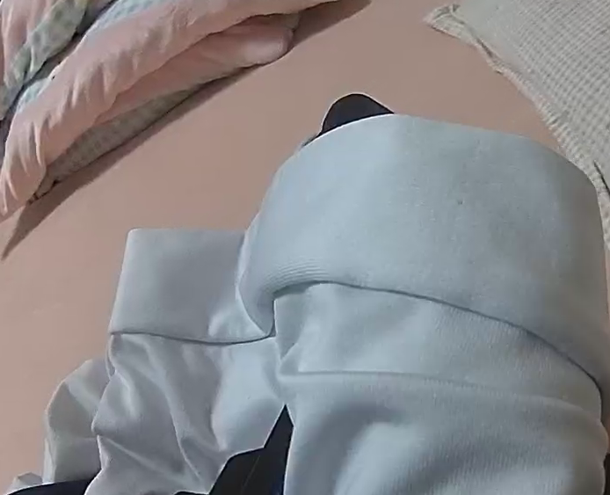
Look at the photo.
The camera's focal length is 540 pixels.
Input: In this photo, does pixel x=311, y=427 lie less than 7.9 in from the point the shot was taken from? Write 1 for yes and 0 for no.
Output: 1
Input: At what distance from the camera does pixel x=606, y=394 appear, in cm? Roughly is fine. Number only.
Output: 8
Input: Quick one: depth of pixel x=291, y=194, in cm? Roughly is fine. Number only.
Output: 11
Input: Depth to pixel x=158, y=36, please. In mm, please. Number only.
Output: 664
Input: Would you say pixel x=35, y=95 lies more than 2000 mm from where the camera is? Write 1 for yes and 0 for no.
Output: 0
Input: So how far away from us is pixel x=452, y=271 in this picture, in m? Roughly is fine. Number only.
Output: 0.09
